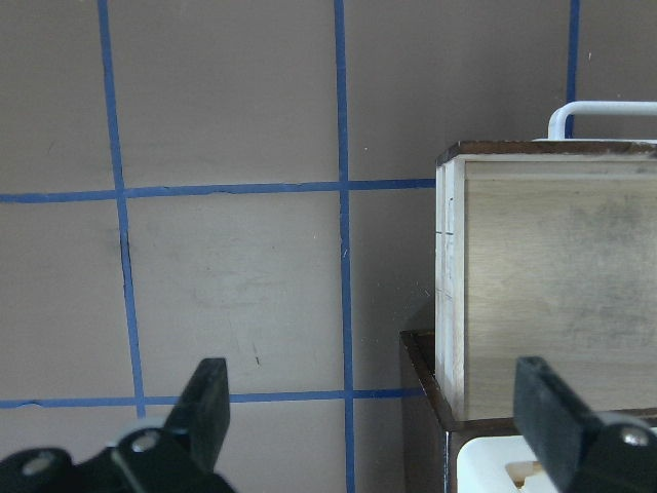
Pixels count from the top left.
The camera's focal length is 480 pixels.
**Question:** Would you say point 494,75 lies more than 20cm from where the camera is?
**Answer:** yes

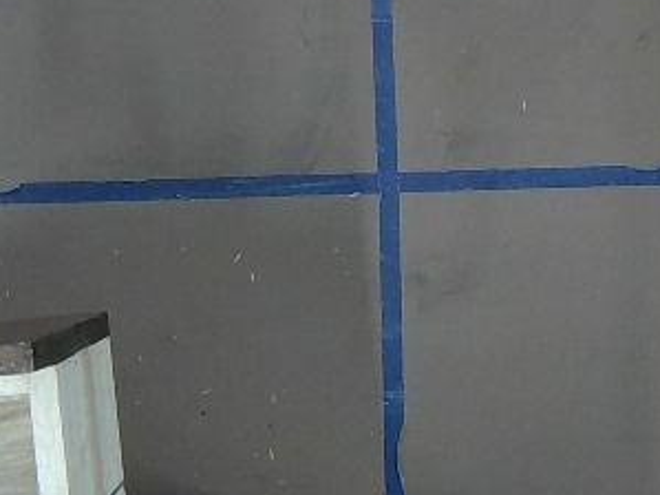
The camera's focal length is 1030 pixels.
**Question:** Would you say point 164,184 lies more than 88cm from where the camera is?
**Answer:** no

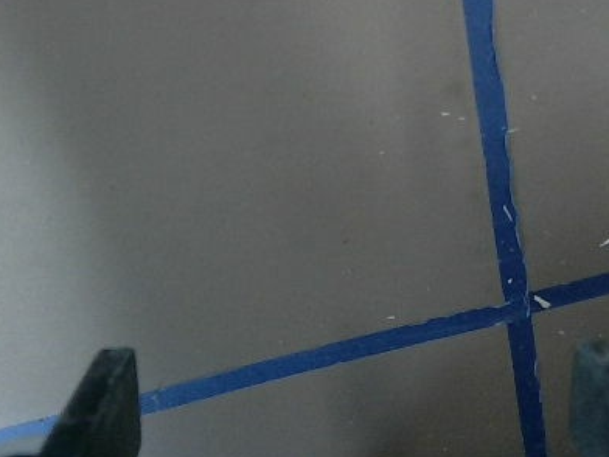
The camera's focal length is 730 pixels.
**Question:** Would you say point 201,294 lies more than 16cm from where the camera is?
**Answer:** yes

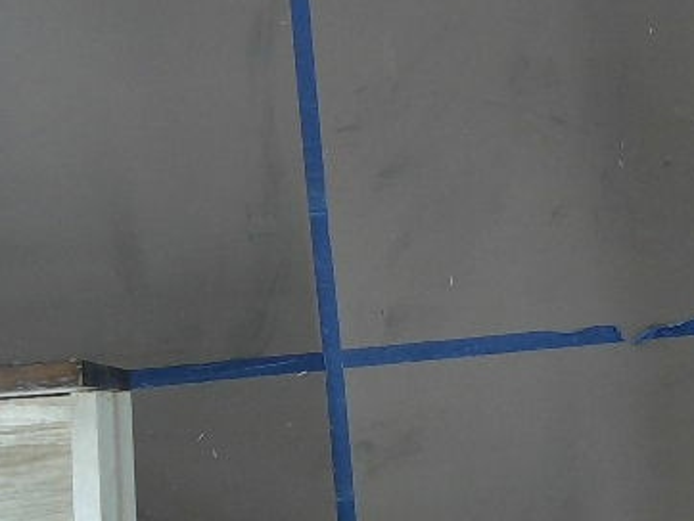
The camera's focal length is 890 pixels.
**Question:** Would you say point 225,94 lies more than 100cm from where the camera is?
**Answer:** no

